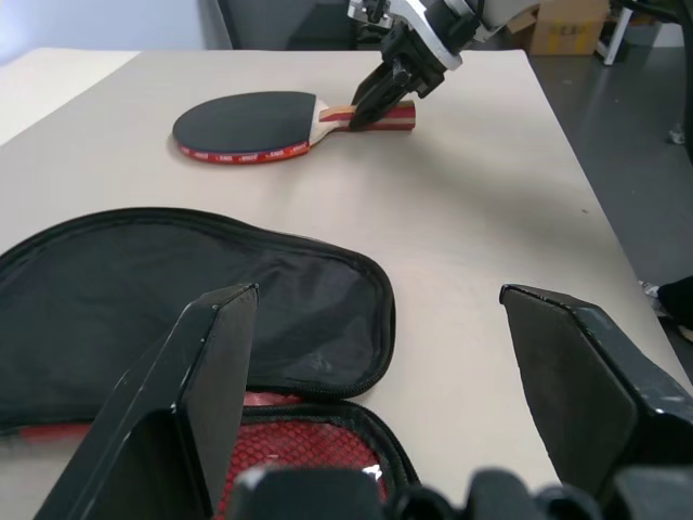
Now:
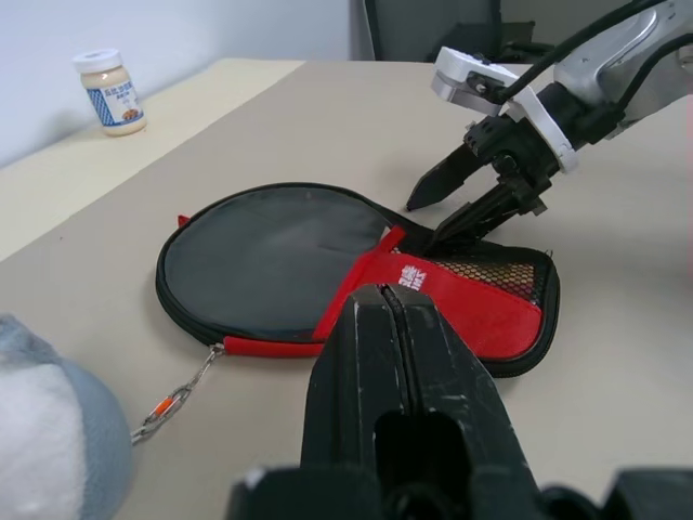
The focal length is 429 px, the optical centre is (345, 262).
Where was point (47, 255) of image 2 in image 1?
out of view
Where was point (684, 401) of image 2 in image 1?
[524, 397]
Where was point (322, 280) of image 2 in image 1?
[153, 322]
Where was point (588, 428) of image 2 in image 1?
[439, 448]
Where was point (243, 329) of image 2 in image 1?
[51, 406]
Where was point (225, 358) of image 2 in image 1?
[30, 446]
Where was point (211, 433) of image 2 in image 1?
out of view
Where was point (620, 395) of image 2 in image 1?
[468, 404]
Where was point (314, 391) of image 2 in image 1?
on the gripper
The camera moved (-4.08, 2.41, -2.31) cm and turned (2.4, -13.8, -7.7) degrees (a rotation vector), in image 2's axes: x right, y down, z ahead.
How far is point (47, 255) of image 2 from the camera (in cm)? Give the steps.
Match in image 1: out of view, so can't triangulate
Estimated depth ≈ 37.1 cm
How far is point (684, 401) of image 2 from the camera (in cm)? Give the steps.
Match in image 1: (524, 397)
Lens distortion: too large to triangulate
Estimated depth ≈ 21.5 cm
